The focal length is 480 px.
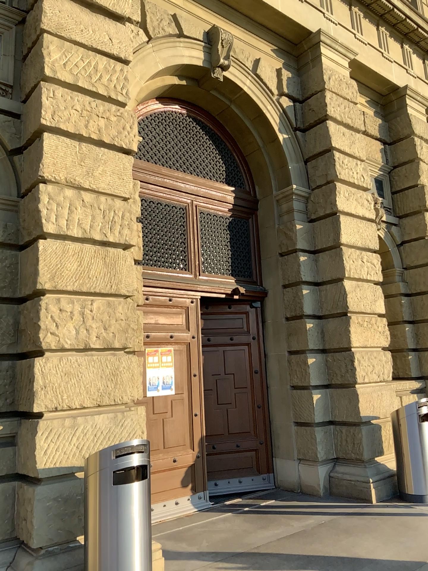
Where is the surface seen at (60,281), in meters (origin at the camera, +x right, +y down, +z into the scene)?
(-1.33, 0.01, 4.14)

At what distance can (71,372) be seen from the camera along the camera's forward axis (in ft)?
13.4

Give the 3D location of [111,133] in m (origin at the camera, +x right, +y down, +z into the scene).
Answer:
(-1.03, -1.47, 4.80)

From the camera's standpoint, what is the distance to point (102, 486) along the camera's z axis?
11.2 feet

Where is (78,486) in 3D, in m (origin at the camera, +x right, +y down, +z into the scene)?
(-1.11, 1.70, 3.91)

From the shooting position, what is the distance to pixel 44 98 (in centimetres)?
436

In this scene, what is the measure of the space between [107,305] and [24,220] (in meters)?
1.21

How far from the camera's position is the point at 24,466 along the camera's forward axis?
3.95 metres

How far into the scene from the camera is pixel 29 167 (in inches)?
185

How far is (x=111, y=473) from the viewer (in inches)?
135

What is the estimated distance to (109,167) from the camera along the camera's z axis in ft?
15.5

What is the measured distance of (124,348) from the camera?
14.6ft

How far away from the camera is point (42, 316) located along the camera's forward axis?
4020mm

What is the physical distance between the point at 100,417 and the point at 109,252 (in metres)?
1.51
